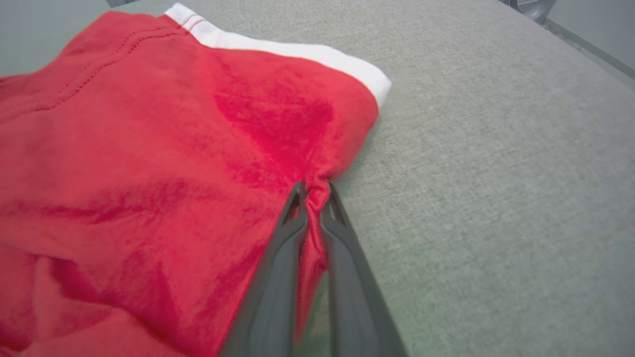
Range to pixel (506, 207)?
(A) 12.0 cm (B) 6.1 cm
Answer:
(A) 12.0 cm
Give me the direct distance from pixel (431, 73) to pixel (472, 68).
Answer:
2.9 cm
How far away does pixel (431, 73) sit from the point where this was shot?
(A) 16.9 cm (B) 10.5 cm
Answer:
(A) 16.9 cm
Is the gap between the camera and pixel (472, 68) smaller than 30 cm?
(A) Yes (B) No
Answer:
(A) Yes
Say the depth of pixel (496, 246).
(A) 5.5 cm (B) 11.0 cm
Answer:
(B) 11.0 cm
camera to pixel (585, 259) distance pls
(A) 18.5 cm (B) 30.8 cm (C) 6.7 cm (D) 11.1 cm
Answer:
(D) 11.1 cm
